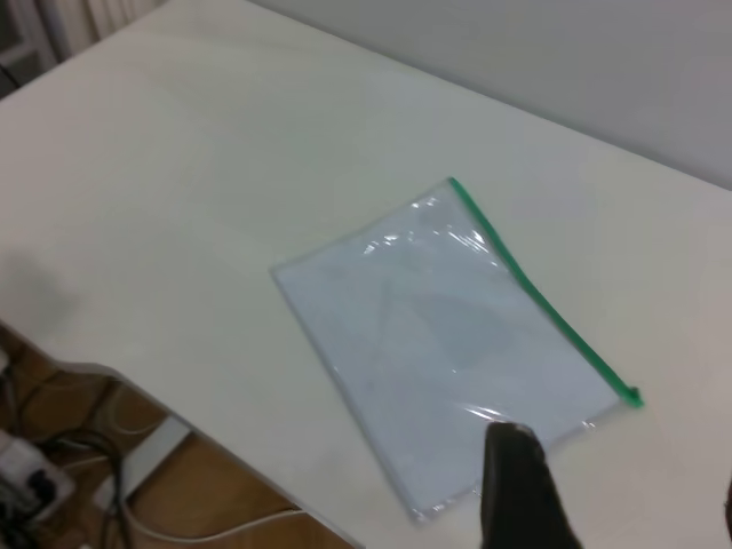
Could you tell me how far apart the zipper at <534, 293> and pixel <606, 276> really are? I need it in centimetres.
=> approx. 7.5 centimetres
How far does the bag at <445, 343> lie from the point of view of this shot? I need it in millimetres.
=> approx. 635 millimetres
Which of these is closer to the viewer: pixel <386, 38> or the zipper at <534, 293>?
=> the zipper at <534, 293>
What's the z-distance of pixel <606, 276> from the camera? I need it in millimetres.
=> approx. 677 millimetres
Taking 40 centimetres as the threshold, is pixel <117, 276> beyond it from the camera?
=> yes
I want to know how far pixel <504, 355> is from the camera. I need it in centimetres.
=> approx. 62.6 centimetres
